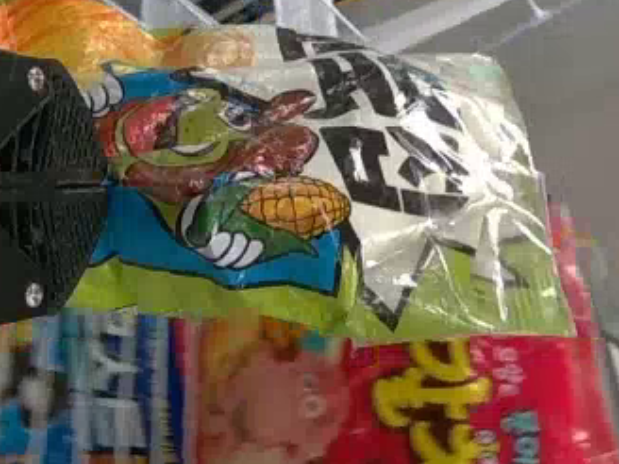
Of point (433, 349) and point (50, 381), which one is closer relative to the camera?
point (433, 349)

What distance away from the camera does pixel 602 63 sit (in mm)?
1568

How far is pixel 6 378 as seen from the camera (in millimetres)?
442

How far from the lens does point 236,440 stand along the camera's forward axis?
368 millimetres

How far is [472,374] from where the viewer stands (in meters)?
0.340

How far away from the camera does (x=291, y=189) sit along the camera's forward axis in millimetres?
163

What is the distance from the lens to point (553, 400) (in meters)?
0.335

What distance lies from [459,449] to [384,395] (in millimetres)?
43

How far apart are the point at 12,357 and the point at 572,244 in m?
0.322

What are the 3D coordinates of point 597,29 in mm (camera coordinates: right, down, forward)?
(638, -451, 1584)

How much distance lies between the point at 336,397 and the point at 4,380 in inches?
8.14

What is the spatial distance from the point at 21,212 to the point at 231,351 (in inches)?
9.97

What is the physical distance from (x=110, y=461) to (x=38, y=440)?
1.63 inches

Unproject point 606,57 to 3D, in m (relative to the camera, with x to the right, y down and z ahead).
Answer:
(0.649, -0.382, 1.563)

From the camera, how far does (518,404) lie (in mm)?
333

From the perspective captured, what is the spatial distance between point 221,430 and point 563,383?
16.6 centimetres

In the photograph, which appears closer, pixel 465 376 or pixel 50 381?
pixel 465 376

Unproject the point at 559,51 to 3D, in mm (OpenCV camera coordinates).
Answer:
(564, -408, 1624)

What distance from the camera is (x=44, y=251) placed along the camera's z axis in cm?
15.3

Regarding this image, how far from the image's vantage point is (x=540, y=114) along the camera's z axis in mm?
1655
